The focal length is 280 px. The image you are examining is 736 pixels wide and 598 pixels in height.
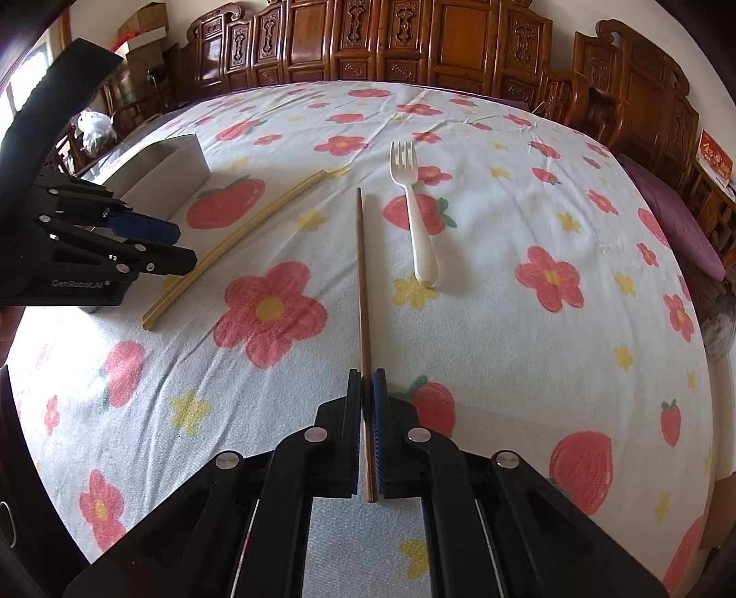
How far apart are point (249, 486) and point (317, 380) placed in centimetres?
6.9

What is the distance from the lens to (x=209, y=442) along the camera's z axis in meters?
0.112

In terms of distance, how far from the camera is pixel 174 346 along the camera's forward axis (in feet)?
0.465

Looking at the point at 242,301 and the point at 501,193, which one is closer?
the point at 242,301

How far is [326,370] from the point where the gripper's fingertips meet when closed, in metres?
0.022

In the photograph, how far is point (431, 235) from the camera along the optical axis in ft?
0.597

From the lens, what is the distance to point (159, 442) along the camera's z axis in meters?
0.110

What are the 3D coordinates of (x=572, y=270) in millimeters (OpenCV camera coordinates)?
(148, -28, 164)

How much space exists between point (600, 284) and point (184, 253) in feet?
0.940

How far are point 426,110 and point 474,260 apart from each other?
12.46 inches

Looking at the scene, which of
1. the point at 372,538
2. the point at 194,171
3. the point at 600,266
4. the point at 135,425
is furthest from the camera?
the point at 194,171

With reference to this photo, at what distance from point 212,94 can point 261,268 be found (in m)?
1.823

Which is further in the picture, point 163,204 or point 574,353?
point 163,204

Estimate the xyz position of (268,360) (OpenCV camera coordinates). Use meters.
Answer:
(-0.049, 0.026, 0.137)

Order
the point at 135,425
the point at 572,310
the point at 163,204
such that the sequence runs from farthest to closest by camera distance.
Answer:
1. the point at 163,204
2. the point at 572,310
3. the point at 135,425

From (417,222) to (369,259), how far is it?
0.044 m

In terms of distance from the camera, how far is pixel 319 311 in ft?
0.499

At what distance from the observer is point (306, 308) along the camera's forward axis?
15.3 cm

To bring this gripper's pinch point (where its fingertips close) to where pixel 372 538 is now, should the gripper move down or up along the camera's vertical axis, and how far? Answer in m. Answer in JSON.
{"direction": "down", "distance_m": 0.059}

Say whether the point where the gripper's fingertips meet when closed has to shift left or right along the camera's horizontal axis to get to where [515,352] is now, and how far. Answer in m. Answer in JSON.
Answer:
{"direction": "right", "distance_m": 0.078}

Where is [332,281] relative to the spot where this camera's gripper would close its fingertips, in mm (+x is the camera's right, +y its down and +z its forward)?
(-21, -53, 33)

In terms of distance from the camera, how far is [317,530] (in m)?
0.092

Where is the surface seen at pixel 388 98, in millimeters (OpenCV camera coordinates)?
(38, -360, 382)

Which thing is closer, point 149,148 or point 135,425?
point 135,425

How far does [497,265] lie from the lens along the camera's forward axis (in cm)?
16.7

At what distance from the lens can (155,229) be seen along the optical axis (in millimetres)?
150

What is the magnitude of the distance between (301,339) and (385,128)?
0.284 meters
